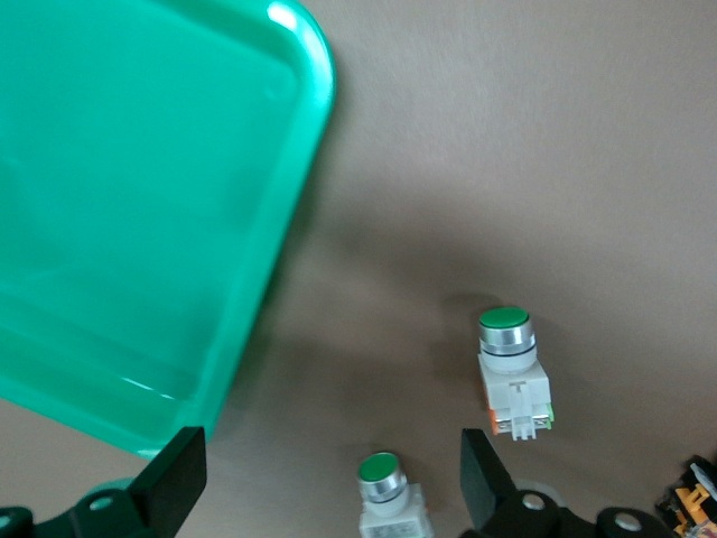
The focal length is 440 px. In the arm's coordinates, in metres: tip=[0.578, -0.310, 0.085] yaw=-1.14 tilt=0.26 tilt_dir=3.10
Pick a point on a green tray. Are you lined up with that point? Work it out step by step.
Green tray: pixel (163, 122)
Spot straight below the gripper: (363, 331)
Error right in the picture ≈ -0.108 m
Error up in the picture ≈ 0.117 m
Picture right, in the arm's axes = (cos(yaw), sin(yaw)) = (cos(-1.14), sin(-1.14)) = (0.418, -0.909)
Picture up, in the arm's axes = (-sin(yaw), cos(yaw)) = (0.909, 0.418)
Move = error right × picture right + error up × picture up = -0.108 × (0.418, -0.909) + 0.117 × (0.909, 0.418) = (0.061, 0.147) m
Target = tip + move = (0.578, -0.310) + (0.061, 0.147) = (0.639, -0.163) m
Length of the move = √(0.061² + 0.147²) = 0.159 m
Lined up (within 0.02 m)? 0.159 ≥ 0.02, so no
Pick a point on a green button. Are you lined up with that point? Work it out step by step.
Green button: pixel (509, 316)
Spot straight below the gripper: (363, 331)
Error right in the picture ≈ 0.078 m
Error up in the picture ≈ 0.017 m
Picture right, in the arm's axes = (cos(yaw), sin(yaw)) = (cos(-1.14), sin(-1.14)) = (0.418, -0.909)
Picture up, in the arm's axes = (-sin(yaw), cos(yaw)) = (0.909, 0.418)
Move = error right × picture right + error up × picture up = 0.078 × (0.418, -0.909) + 0.017 × (0.909, 0.418) = (0.048, -0.064) m
Target = tip + move = (0.578, -0.310) + (0.048, -0.064) = (0.626, -0.374) m
Length of the move = √(0.048² + (-0.064)²) = 0.080 m
Lined up (within 0.02 m)? 0.080 ≥ 0.02, so no
